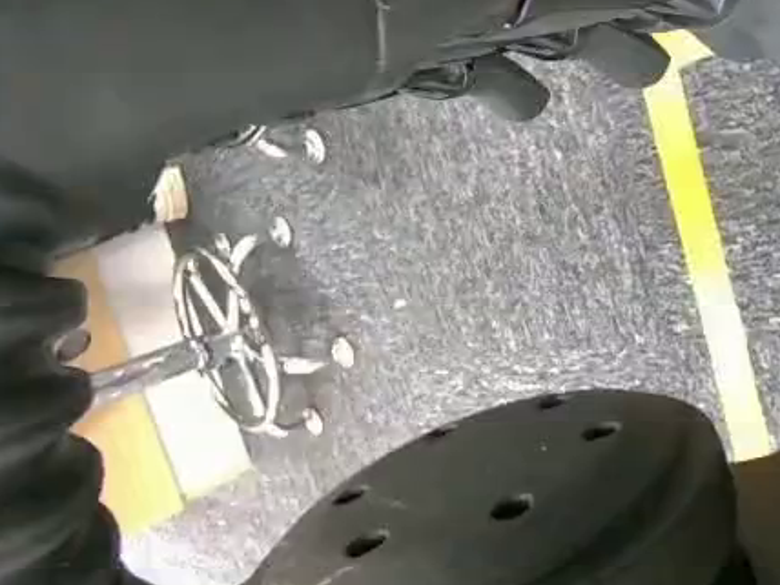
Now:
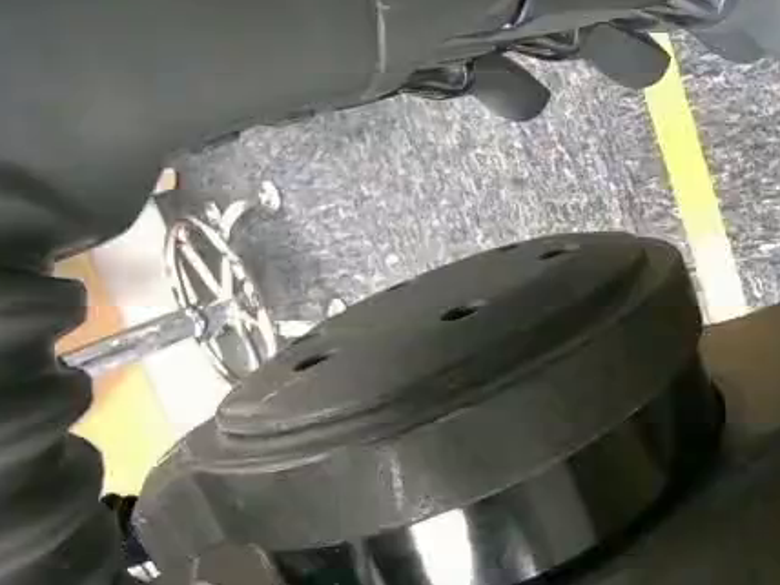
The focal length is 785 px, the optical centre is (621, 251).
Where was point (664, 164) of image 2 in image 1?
[677, 231]
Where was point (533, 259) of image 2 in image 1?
[578, 435]
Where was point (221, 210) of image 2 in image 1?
[231, 243]
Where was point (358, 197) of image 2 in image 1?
[369, 240]
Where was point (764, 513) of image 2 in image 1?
out of view
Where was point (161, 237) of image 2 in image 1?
[169, 266]
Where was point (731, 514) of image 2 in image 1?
out of view
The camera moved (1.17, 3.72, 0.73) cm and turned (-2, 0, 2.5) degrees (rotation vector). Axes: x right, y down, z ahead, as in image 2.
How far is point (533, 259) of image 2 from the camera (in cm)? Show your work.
Match in image 1: (578, 435)
Lens distortion: small
With the camera's turn undone = (578, 435) rotated by (2, 0, -2.5) degrees = (586, 408)
Disparity in y = 408 − 259 = 149 px
Pixels from centre = 408 − 251 = 157 px
Depth = (focal length × move down − pixels from centre × move ahead) ÷ disparity = (785 × 3.72 − 157 × 0.73) ÷ 149 = (2920.2 − 114.61) ÷ 149 = 2805.59 ÷ 149 = 18.8 cm
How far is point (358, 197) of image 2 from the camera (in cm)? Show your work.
Match in image 1: (369, 240)
Lens distortion: small
With the camera's turn undone = (369, 240) rotated by (2, 0, -2.5) degrees = (368, 224)
Disparity in y = 224 − 197 = 27 px
Pixels from centre = 224 − 251 = -27 px
Depth = (focal length × move down − pixels from centre × move ahead) ÷ disparity = (785 × 3.72 − (-27) × 0.73) ÷ 27 = (2920.2 − (-19.71)) ÷ 27 = 2939.91 ÷ 27 = 108.9 cm
